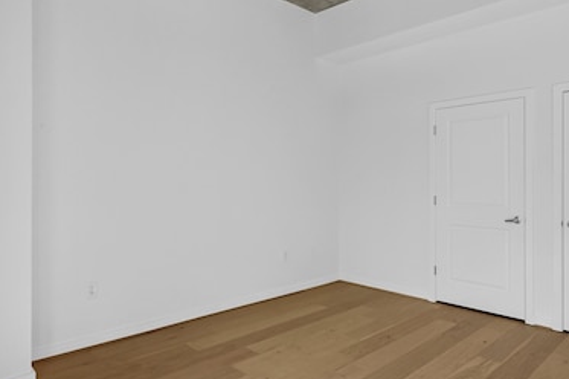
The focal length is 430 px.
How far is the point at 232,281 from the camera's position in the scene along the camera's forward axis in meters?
4.26

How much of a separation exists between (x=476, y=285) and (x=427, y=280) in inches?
20.9

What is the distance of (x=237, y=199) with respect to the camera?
169 inches

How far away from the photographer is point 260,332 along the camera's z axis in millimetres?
3614

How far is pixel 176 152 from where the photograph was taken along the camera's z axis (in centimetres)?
381

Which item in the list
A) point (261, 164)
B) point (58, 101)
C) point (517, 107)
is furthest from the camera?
point (261, 164)

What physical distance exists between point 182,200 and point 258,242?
1.01 metres

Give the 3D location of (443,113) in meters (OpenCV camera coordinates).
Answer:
(1.65, -0.78, 4.34)

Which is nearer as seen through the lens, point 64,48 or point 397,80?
point 64,48

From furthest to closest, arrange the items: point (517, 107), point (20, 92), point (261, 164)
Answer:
point (261, 164)
point (517, 107)
point (20, 92)

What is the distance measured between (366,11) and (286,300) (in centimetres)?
314

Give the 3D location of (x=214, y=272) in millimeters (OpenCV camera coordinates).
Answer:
(-658, 784, 4102)

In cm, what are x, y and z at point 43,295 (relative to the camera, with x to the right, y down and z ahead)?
(-171, 75, 312)

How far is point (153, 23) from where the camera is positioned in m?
3.63

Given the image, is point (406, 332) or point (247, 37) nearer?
point (406, 332)

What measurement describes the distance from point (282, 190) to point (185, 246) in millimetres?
1334

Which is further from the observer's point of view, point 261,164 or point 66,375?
point 261,164

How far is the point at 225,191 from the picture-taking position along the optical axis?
165 inches

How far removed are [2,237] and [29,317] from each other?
0.53 metres

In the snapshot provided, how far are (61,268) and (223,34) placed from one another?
2.50m

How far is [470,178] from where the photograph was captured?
415 cm

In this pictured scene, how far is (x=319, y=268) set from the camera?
5182mm

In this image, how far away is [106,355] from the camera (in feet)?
10.4
